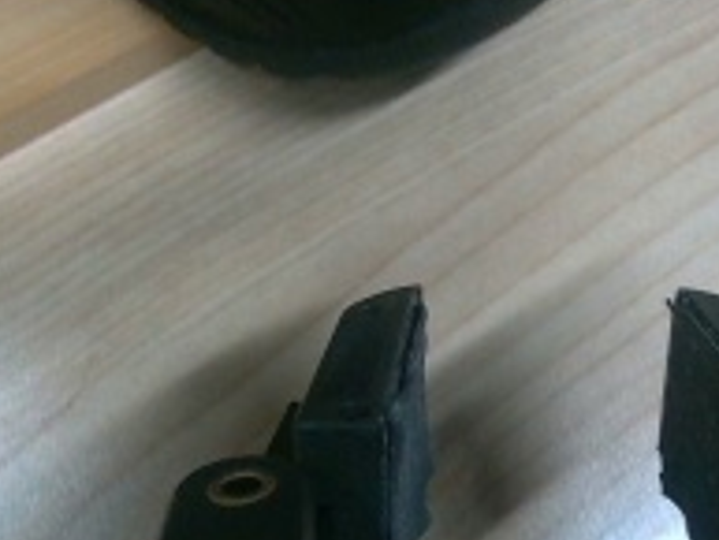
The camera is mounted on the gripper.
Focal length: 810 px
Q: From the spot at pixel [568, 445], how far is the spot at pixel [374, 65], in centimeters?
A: 6.7
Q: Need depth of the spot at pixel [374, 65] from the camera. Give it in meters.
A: 0.123
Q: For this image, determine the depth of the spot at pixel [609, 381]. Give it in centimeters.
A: 13.1
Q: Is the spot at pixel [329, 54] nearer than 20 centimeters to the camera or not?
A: yes
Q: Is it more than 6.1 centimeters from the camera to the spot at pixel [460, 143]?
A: yes
